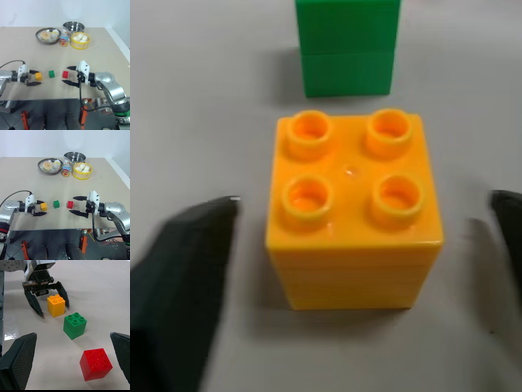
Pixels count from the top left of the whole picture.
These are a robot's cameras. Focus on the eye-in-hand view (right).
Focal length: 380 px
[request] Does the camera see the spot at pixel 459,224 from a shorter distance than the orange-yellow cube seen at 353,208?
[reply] Nope.
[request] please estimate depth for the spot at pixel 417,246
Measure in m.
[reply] 0.074 m.
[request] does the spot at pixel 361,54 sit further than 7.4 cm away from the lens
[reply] Yep.
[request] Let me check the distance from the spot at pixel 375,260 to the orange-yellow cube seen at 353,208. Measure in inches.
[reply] 0.4 in.
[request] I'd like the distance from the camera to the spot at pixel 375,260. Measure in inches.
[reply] 3.0 in.
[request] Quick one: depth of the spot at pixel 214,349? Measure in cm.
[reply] 8.9 cm.
